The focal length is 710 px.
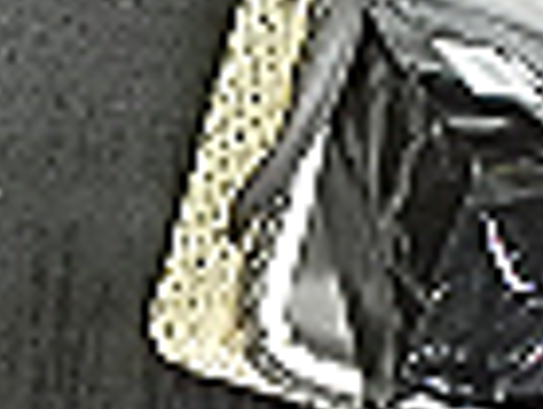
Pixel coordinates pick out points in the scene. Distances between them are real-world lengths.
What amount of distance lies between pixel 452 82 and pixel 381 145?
36 millimetres

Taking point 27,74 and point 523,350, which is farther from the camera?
point 27,74

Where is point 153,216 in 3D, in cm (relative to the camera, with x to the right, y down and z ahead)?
(-7.7, 0.8, 46.0)

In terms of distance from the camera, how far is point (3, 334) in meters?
0.417

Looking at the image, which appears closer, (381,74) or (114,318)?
(381,74)

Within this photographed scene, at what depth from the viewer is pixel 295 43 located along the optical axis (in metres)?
0.356

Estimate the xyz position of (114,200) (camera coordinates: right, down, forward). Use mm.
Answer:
(-101, -2, 452)

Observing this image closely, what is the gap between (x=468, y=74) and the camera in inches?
11.43

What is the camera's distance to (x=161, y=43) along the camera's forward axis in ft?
1.577

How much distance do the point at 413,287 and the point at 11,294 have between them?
0.267 meters

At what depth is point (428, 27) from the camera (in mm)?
342

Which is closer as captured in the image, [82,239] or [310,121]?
[310,121]

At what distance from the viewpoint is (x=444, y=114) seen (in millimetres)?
254

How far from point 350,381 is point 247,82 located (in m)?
0.192

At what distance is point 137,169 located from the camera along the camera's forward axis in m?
0.461

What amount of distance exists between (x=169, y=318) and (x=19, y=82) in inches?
7.04

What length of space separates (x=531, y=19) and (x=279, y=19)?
0.179m

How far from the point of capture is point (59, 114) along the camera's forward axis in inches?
17.67

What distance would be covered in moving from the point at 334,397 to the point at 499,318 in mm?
84

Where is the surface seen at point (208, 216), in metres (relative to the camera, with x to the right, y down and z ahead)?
(-0.036, 0.007, 0.398)

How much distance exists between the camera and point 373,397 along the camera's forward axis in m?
0.278
